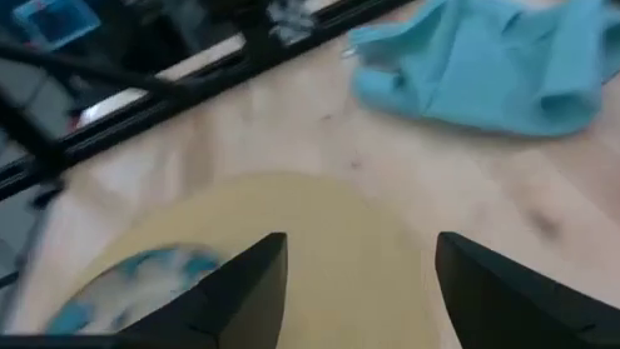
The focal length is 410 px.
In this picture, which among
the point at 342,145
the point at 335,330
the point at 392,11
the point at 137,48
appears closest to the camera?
the point at 335,330

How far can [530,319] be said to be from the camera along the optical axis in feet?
0.21

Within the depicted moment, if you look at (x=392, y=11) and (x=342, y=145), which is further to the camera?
(x=392, y=11)

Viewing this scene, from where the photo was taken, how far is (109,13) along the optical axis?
2.24 meters

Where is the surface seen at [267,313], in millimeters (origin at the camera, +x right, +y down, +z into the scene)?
(-9, 28, 83)

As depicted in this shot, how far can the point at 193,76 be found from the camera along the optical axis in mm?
634

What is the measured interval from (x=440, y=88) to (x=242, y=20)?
0.31 m

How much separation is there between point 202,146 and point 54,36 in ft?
7.07

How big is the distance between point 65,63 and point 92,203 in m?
0.19

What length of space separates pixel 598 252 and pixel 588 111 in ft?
0.39

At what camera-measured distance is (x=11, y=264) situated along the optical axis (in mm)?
511

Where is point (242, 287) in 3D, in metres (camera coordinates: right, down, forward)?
(-0.012, 0.020, 0.072)

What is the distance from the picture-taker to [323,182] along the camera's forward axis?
0.40 m

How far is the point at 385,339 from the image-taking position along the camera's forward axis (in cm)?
26.8

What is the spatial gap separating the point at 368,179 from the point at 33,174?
533 millimetres

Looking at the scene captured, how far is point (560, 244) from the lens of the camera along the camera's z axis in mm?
268

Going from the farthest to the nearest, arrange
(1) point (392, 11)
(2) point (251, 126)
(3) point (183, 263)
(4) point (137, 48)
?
(4) point (137, 48)
(1) point (392, 11)
(2) point (251, 126)
(3) point (183, 263)

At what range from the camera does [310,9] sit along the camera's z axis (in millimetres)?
689

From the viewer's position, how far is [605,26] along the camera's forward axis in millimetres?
362

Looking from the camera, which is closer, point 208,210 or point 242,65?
point 208,210

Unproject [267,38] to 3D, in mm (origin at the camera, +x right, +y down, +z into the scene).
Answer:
(-60, -193, 577)

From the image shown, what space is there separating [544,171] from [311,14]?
44.5 centimetres

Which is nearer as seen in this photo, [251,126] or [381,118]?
[381,118]
